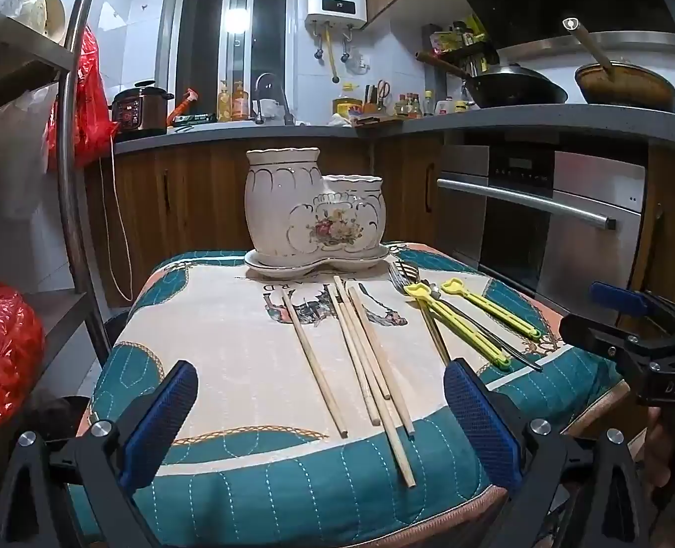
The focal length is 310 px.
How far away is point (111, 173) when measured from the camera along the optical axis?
907 mm

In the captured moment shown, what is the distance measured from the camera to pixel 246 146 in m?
1.058

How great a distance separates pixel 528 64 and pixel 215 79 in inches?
65.66

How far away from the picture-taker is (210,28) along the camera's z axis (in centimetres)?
132.3

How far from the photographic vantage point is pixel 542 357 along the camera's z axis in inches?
8.19

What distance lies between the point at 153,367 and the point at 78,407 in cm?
51.0

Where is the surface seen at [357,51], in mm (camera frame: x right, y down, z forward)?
(144, -1341, 1495)

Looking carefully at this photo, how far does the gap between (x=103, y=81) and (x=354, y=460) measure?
1.626 meters

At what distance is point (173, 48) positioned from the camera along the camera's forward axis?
1292mm

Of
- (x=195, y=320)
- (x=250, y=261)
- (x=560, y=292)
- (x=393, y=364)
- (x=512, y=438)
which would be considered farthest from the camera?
(x=560, y=292)

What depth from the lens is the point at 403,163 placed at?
998mm

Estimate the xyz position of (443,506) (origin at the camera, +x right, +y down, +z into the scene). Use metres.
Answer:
(0.057, 0.118, 0.117)

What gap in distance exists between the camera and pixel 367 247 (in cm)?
37.2

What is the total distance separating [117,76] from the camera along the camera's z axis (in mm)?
1004

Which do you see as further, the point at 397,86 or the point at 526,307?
the point at 397,86

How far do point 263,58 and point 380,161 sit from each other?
114.2 cm

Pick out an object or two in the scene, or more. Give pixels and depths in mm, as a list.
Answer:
- cluttered counter (272, 128): 1050 mm
- steel rack (67, 163): 328 mm
- white two-part ceramic utensil holder (314, 210): 330 mm

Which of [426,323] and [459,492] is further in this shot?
[426,323]
